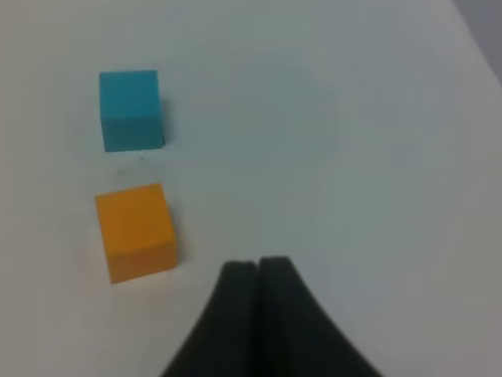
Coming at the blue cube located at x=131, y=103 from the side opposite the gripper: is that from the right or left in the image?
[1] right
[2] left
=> 2
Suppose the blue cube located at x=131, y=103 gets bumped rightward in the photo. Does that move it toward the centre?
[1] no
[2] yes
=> 2
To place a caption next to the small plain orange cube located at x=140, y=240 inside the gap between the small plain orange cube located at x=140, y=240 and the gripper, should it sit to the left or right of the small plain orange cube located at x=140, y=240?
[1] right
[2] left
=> 1
